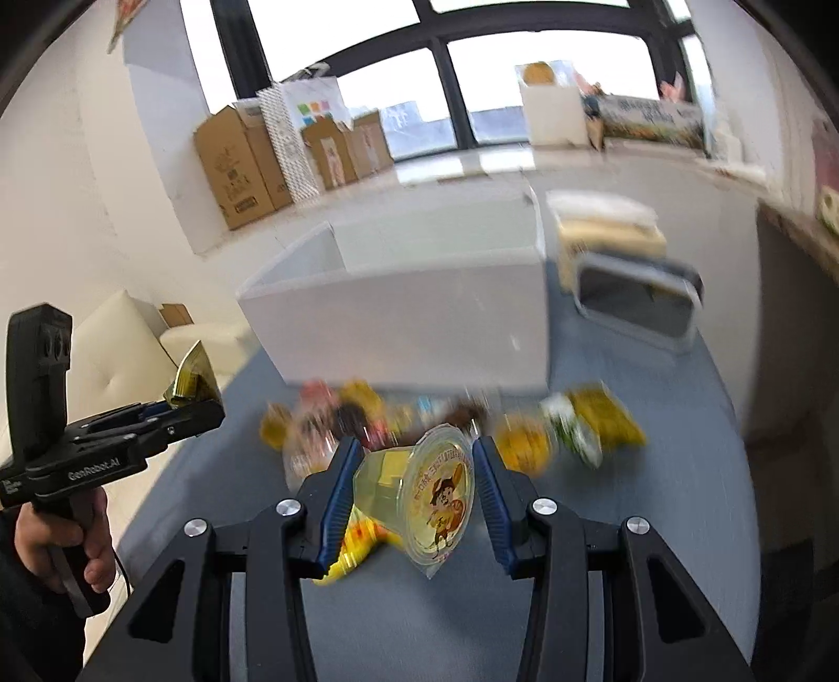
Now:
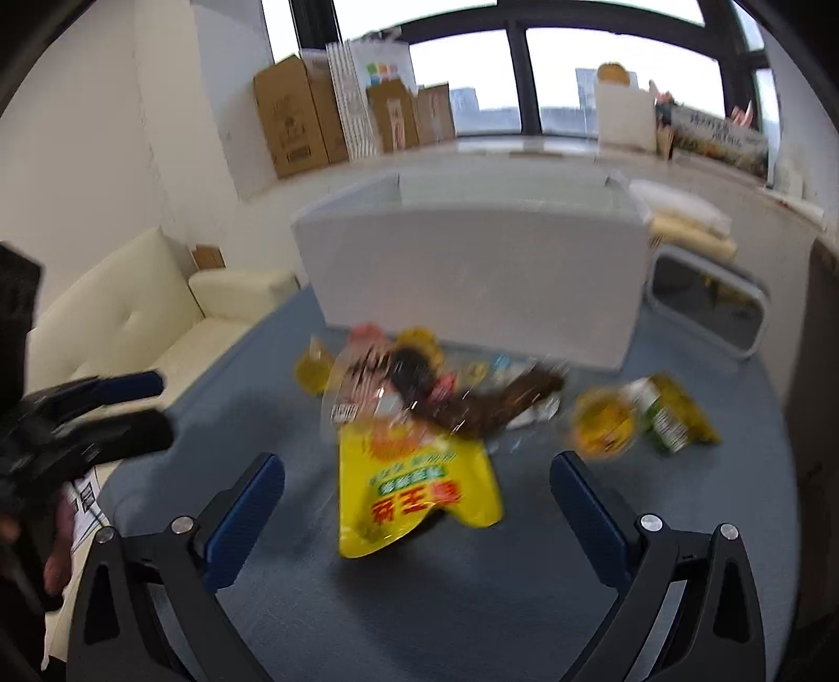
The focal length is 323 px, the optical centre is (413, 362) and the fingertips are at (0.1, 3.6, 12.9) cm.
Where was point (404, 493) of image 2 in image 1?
[353, 527]
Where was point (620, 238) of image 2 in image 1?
[518, 276]
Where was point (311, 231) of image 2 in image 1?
[254, 305]
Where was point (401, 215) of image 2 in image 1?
[329, 285]
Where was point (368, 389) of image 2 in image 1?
[317, 441]
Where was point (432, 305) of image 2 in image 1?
[366, 357]
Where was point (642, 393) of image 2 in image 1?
[558, 410]
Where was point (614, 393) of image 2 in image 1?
[531, 414]
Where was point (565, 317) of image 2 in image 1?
[481, 351]
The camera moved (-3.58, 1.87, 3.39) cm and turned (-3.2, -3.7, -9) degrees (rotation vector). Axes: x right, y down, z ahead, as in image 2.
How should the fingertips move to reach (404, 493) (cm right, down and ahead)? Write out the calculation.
In image 1: (353, 527)
Lens distortion: too large to triangulate
Estimated depth ~ 15.2 cm
Right of the camera ~ -0.5 cm
Down from the camera ~ 6.5 cm
From the fingertips = (right, down, depth) - fingertips = (-0.5, 6.5, 15.2) - (0.1, 3.6, 12.9) = (-0.6, 2.9, 2.3) cm
Between the fingers? no
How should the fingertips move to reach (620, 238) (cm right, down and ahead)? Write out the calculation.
In image 1: (518, 276)
Lens distortion: too large to triangulate
Estimated depth ~ 15.0 cm
Right of the camera ~ 12.0 cm
Down from the camera ~ -7.3 cm
From the fingertips = (right, down, depth) - fingertips = (12.0, -7.3, 15.0) - (0.1, 3.6, 12.9) = (11.9, -10.9, 2.1) cm
Between the fingers? no
